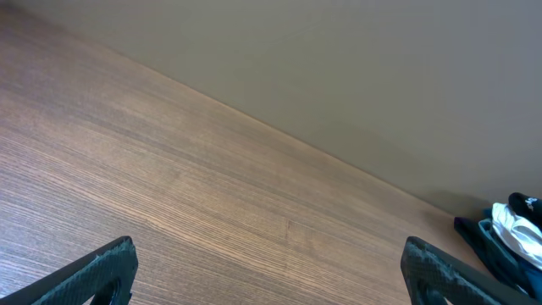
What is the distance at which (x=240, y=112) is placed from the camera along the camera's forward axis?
2.039ft

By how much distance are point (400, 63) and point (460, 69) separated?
11.5cm

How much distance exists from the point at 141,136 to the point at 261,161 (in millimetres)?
197

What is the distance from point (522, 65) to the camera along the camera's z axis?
0.511 meters

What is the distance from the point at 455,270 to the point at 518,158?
743mm

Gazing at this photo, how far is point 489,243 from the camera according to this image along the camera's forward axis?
571 millimetres

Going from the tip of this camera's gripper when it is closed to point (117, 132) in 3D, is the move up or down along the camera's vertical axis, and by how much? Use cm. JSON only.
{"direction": "up", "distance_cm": 6.2}

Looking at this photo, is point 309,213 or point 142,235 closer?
point 142,235

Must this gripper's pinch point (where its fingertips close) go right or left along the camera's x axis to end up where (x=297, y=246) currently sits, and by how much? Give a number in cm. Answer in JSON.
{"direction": "right", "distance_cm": 3.5}

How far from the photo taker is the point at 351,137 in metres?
0.629

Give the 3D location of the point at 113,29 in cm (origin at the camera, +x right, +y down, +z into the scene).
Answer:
(-32.3, -25.5, 55.9)

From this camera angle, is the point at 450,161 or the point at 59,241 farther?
the point at 450,161

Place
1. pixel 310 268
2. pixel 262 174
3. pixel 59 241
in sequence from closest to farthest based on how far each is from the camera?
pixel 59 241 → pixel 310 268 → pixel 262 174

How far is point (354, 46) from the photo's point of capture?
0.527 meters

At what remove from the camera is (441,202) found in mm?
695

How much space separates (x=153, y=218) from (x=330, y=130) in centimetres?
43.9

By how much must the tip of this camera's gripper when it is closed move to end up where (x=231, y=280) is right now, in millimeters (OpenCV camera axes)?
(-39, 94, 181)

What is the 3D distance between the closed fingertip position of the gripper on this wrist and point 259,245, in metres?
0.247

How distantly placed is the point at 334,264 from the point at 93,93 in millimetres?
439

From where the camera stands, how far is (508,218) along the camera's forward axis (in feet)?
1.815

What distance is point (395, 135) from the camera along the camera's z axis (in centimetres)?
61.5

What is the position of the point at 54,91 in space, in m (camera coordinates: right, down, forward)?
(-0.308, -0.087, 0.386)

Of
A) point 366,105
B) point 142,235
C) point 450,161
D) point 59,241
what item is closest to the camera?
point 59,241

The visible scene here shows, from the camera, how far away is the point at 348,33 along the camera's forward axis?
51.7cm

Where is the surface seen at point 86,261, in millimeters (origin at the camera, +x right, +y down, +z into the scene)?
(-50, 29, 73)

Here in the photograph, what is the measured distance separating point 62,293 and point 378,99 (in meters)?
0.600
